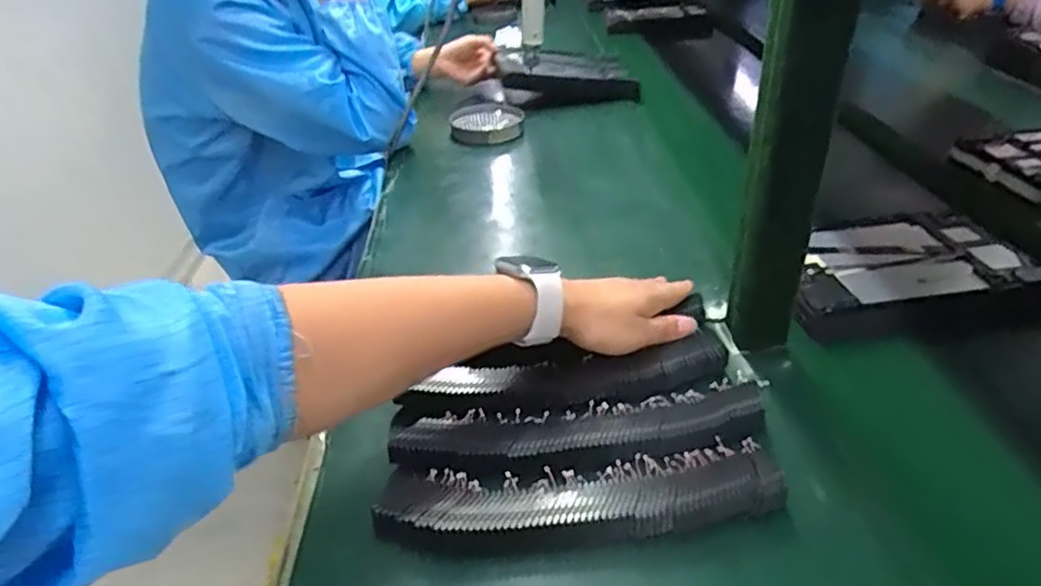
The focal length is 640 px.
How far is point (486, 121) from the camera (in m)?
1.011
